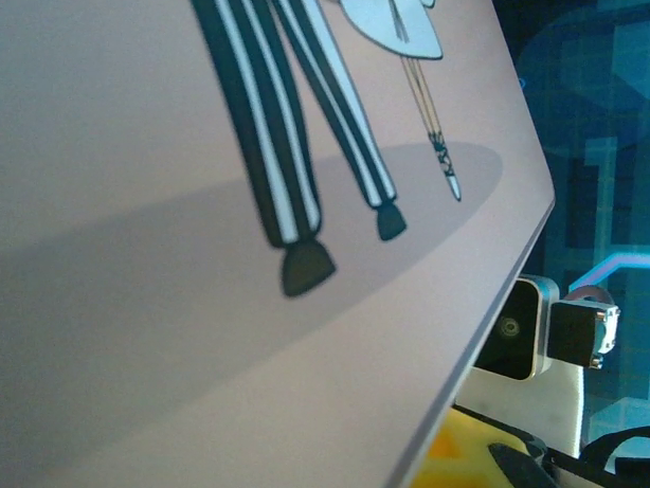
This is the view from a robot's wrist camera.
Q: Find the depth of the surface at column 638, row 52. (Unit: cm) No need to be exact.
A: about 48 cm
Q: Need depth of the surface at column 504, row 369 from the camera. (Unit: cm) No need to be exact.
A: about 17 cm
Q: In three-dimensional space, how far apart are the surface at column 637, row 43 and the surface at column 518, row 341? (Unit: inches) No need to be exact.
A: about 20 in
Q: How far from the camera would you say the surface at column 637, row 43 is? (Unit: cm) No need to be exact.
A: about 48 cm
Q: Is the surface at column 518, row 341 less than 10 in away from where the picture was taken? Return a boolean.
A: true
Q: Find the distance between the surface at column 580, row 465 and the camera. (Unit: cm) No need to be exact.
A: about 15 cm
